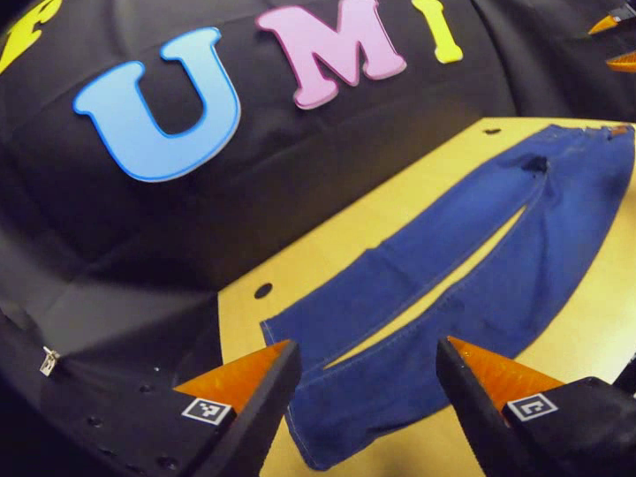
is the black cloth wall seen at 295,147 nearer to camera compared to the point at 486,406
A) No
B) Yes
A
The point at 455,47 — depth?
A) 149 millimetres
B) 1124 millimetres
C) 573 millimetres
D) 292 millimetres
C
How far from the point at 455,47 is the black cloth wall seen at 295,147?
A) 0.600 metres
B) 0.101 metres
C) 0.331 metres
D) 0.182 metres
A
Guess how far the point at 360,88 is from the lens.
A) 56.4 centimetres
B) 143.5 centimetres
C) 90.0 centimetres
A
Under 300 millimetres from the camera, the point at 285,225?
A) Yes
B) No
B
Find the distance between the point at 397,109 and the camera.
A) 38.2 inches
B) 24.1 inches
B
